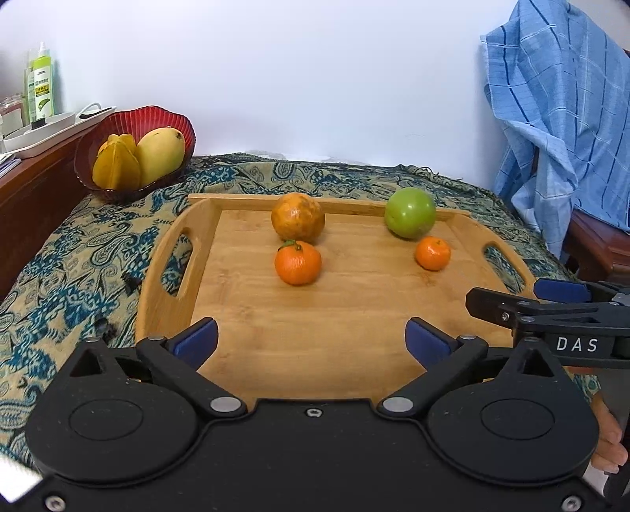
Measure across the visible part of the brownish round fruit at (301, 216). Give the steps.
Physical span ≈ 5.2 cm
Opposite edges: (271, 214), (324, 219)
Span in pixels = √((324 - 271)² + (219 - 214)²) = 53 px
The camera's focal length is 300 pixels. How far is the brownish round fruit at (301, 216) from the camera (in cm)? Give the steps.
Depth = focal length · physical span / span in pixels = 300 · 5.2 / 53 = 29.4 cm
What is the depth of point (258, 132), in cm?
61.3
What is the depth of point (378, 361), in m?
0.200
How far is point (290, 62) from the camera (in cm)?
53.1
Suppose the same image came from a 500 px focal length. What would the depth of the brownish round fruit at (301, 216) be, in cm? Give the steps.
Depth = focal length · physical span / span in pixels = 500 · 5.2 / 53 = 49.1 cm
